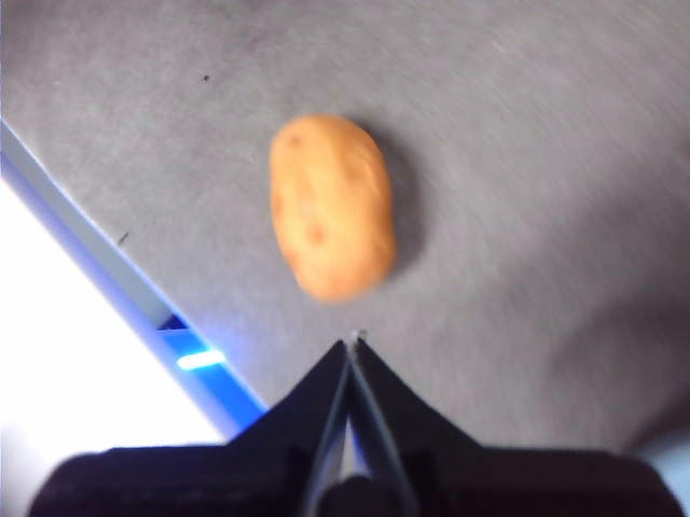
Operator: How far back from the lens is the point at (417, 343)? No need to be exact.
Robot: 0.27 m.
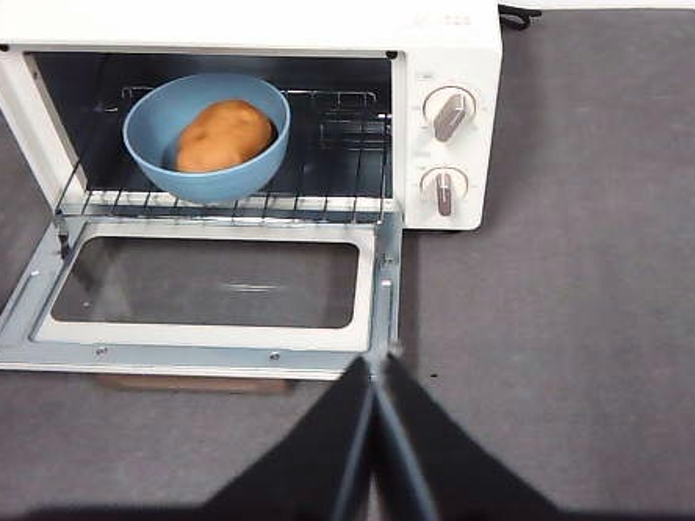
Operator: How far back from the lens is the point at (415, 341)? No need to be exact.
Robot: 0.55 m.
